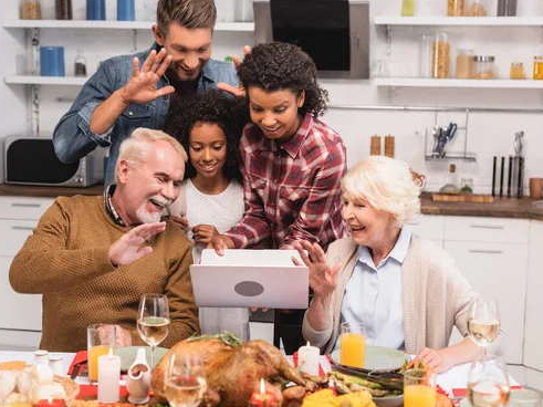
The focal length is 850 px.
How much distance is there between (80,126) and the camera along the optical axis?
9.34 feet

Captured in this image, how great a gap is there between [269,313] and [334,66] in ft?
5.93

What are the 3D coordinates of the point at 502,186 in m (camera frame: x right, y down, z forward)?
(1.28, -0.10, 4.77)

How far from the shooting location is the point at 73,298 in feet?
8.34

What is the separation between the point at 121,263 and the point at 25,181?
2666mm

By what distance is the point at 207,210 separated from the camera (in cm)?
285

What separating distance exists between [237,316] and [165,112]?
0.75 metres

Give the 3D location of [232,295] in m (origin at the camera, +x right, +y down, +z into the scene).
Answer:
(-0.10, 0.25, 2.30)

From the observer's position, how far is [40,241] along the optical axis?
2500 mm

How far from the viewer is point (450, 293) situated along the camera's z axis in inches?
96.6

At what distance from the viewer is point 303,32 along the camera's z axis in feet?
15.0

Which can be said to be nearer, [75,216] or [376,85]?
[75,216]

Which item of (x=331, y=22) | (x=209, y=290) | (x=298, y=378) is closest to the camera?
(x=298, y=378)

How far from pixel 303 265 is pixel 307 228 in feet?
1.81

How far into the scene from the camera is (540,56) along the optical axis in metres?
4.65

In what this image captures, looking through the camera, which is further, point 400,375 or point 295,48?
point 295,48

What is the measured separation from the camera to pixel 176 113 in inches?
112

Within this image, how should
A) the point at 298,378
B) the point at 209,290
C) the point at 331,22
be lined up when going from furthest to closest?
the point at 331,22 → the point at 209,290 → the point at 298,378

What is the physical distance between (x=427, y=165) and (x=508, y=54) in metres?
0.76

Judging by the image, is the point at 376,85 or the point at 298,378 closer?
the point at 298,378

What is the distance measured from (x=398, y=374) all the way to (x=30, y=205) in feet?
10.5

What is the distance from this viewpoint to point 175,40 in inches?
105

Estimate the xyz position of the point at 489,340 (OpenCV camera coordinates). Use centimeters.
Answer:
(51, 32, 202)
